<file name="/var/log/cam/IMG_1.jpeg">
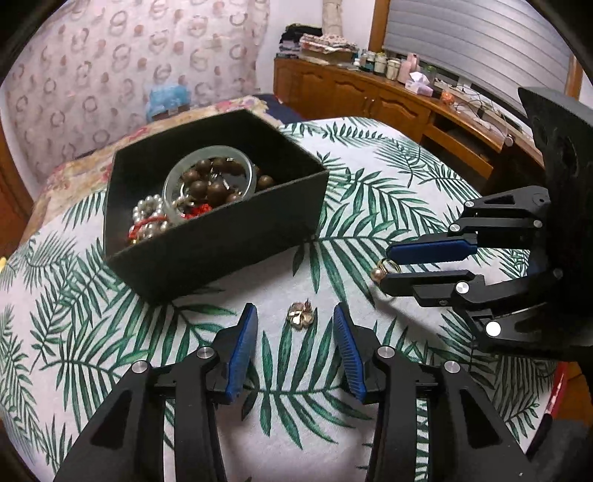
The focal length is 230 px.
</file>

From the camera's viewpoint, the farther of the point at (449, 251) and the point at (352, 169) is the point at (352, 169).
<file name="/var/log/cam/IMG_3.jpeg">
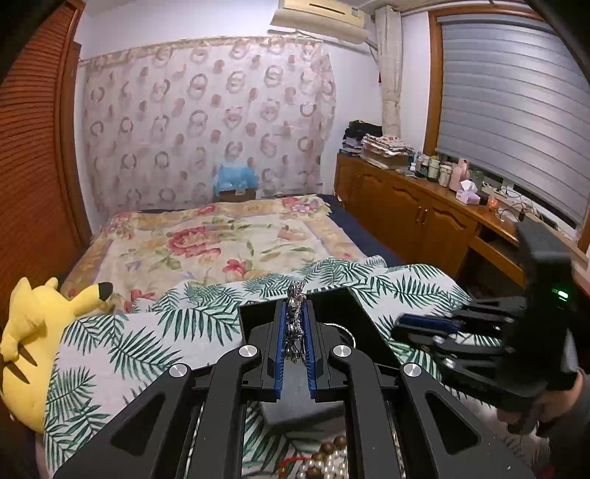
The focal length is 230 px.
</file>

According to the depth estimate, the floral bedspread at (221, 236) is 40.3 inches from the camera.
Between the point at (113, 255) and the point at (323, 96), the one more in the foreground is the point at (113, 255).
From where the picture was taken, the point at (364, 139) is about 64.1 inches away.
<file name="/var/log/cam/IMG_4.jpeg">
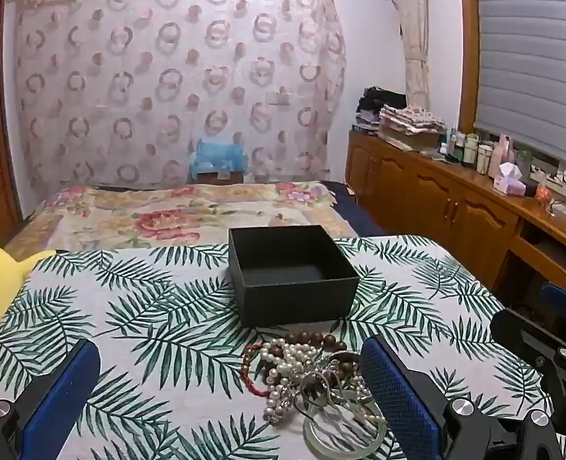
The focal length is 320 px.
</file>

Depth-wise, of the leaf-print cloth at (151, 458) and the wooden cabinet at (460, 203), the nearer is the leaf-print cloth.
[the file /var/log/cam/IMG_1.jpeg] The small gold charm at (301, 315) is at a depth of 5.1 inches.
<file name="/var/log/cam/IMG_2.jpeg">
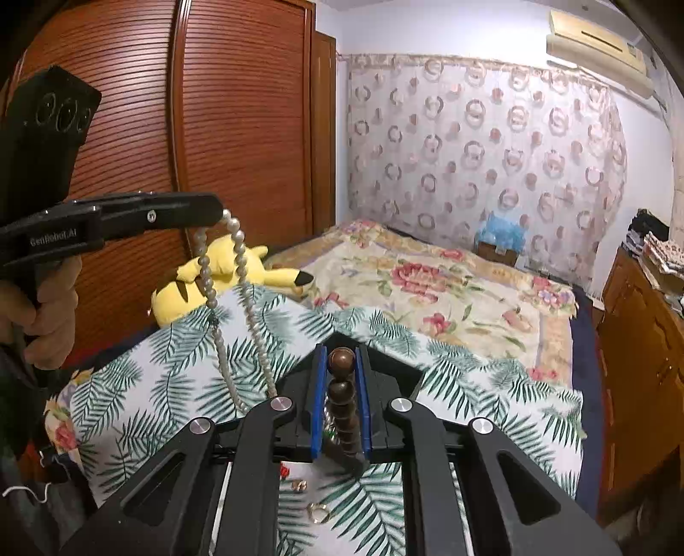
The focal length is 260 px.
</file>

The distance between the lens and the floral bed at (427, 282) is 43.1 inches.
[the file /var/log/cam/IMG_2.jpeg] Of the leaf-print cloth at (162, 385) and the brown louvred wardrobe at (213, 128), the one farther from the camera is the brown louvred wardrobe.
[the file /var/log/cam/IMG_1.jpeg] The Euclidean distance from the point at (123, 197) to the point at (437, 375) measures 8.3 inches.
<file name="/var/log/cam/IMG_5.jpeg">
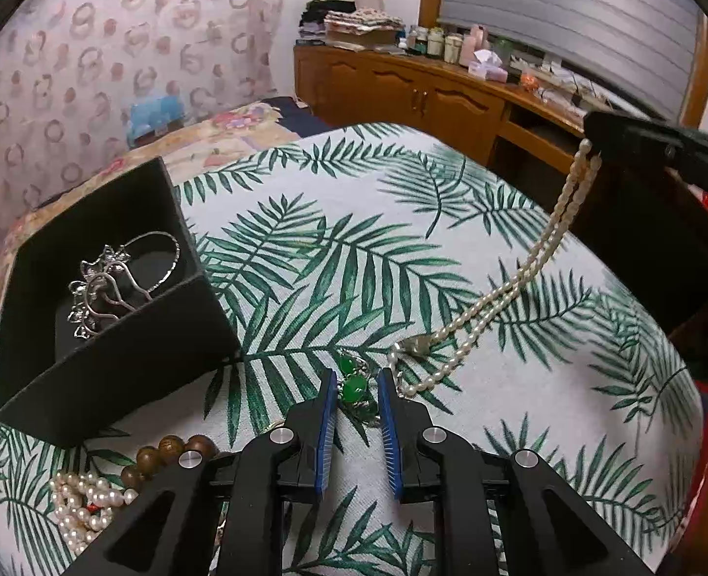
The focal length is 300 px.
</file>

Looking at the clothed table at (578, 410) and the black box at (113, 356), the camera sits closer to the black box.
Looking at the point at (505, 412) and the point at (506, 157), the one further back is the point at (506, 157).
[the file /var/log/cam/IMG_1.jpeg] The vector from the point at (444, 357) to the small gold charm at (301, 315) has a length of 4.1 inches.
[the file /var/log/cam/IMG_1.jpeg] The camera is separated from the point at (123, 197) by 5.1 inches.
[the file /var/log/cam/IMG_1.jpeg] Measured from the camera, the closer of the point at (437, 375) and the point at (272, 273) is the point at (437, 375).
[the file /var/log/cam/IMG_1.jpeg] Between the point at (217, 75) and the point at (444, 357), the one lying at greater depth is the point at (217, 75).
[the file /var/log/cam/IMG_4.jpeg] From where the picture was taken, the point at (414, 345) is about 13.0 inches away.
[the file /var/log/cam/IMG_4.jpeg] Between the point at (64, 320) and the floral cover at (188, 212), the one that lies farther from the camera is the floral cover at (188, 212).
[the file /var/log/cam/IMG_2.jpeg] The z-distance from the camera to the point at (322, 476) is 8.9 inches.
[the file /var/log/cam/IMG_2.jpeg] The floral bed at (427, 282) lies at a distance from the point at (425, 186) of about 45.4 inches.
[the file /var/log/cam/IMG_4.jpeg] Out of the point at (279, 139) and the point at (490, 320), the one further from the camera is the point at (279, 139).
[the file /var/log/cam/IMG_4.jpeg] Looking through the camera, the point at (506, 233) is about 44.7 inches away.
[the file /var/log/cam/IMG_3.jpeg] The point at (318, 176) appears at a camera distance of 82.7 inches.
